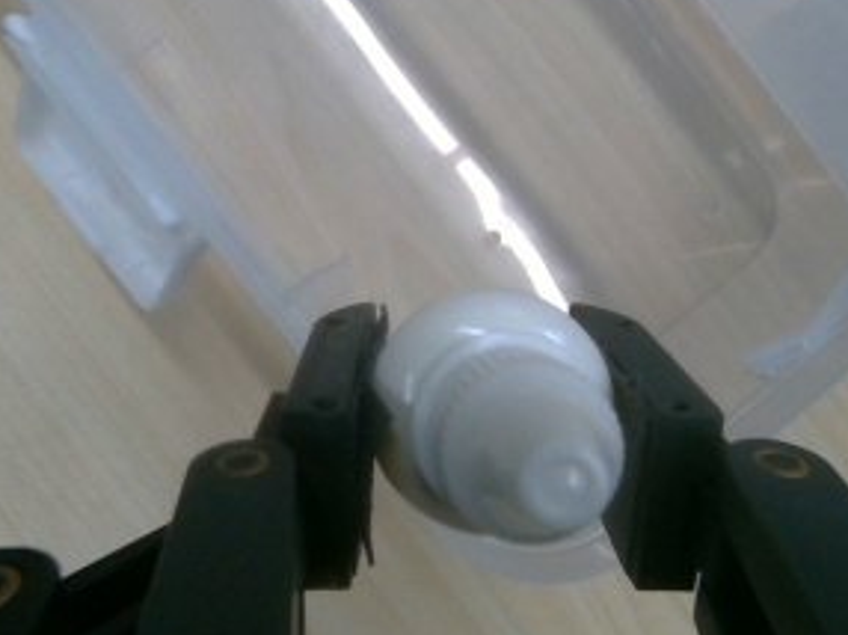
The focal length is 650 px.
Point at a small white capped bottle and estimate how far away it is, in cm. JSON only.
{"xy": [496, 408], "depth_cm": 7.4}
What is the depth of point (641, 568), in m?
0.079
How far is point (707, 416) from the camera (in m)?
0.074
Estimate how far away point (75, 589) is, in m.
0.061
